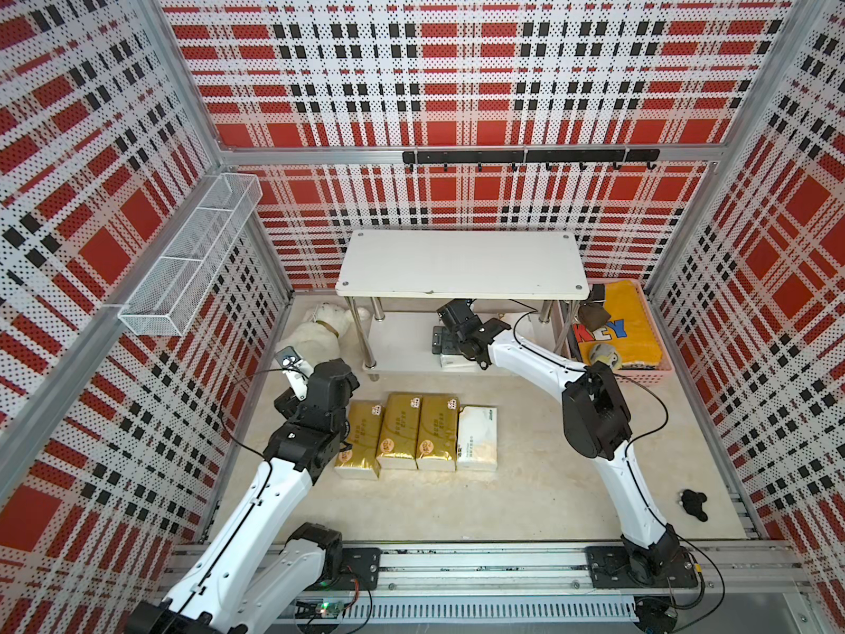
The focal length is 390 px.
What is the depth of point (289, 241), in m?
1.14
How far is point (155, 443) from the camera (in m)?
0.73
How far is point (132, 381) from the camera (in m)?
0.69
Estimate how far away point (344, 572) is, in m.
0.74
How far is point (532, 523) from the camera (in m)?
0.81
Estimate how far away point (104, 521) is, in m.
0.62
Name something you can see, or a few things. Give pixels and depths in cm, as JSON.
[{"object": "white plush toy", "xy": [317, 341], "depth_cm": 99.4}, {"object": "aluminium base rail", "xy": [537, 588], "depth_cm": 73.8}, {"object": "pink plastic basket", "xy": [618, 325], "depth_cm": 105.0}, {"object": "yellow printed cloth", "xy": [630, 328], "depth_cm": 104.1}, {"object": "white wire mesh basket", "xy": [167, 301], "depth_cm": 69.8}, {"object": "green circuit board", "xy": [311, 608], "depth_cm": 71.0}]
